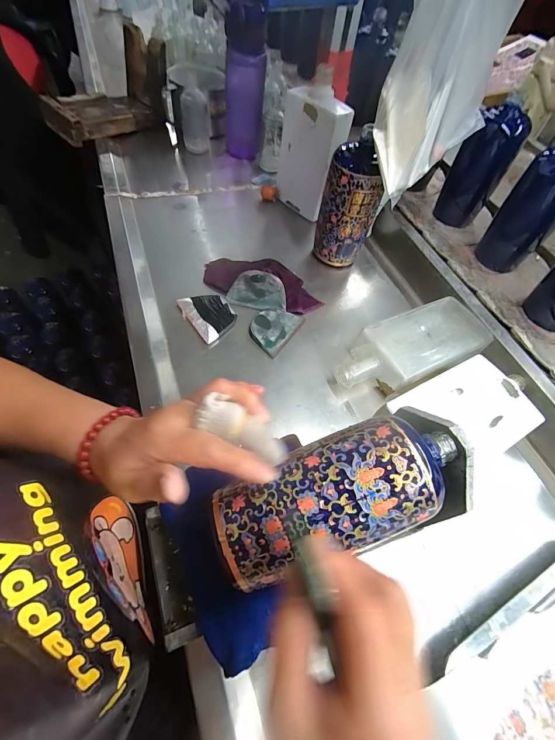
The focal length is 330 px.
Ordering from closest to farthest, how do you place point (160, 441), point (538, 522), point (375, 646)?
point (375, 646) → point (160, 441) → point (538, 522)

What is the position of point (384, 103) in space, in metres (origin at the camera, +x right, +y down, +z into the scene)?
(0.118, -0.296, 0.367)

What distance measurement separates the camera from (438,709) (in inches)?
9.77

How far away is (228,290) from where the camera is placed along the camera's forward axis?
1.580 feet

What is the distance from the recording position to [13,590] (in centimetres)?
17.8

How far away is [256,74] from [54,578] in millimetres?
815

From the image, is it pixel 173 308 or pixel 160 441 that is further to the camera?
pixel 173 308

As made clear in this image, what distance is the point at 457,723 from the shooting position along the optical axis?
9.63 inches

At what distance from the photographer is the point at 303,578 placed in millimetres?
160

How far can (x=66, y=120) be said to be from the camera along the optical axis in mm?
633

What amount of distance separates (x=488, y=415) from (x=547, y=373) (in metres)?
0.144

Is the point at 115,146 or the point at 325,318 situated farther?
the point at 115,146

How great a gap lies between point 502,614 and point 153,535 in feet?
1.030

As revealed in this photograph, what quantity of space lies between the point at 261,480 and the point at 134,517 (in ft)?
0.626

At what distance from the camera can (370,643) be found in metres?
0.138

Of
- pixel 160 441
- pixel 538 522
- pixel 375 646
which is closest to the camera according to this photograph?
pixel 375 646

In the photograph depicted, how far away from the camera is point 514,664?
0.283 m

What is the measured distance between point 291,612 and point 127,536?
216 mm

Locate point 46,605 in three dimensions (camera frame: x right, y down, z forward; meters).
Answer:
(-0.130, 0.133, 0.186)

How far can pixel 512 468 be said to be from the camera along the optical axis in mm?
383

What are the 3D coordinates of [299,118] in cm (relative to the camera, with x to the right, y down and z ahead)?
(3.5, -40.1, 52.7)

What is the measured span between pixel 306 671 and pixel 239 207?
26.65 inches

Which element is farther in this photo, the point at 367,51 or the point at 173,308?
the point at 367,51
